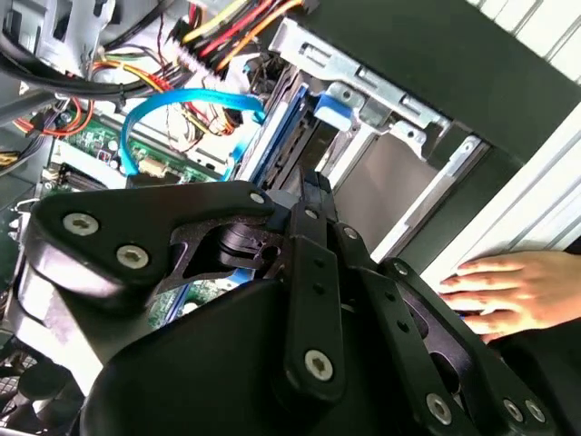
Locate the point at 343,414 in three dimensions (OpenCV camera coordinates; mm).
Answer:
(10, 37, 67)

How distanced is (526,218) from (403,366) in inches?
15.08

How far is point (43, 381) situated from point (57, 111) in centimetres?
24.5

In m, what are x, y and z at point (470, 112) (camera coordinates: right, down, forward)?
(0.074, -0.042, 0.145)

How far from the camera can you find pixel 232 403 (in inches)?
2.31

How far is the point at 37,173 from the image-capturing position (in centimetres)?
33.6

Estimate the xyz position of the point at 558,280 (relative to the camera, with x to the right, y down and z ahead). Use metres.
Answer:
(0.283, 0.067, 0.373)

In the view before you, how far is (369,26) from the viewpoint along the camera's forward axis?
12.9 cm

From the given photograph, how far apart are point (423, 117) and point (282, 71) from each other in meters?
0.141

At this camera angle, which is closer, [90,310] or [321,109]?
[90,310]

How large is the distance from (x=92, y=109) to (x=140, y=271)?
0.888ft

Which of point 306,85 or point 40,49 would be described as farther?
point 40,49

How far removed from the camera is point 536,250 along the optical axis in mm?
399

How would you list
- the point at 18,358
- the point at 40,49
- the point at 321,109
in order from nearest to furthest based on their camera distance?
the point at 321,109, the point at 40,49, the point at 18,358

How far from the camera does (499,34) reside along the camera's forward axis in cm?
13.1

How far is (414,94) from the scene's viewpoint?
14.4 cm

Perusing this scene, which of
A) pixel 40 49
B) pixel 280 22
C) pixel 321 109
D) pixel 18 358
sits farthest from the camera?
pixel 18 358

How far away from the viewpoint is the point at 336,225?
131mm

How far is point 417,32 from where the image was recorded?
130 millimetres

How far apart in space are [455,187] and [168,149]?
9.71 inches

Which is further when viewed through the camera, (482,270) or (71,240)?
(482,270)

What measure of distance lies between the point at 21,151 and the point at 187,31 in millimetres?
280

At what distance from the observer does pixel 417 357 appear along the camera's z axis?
0.079m
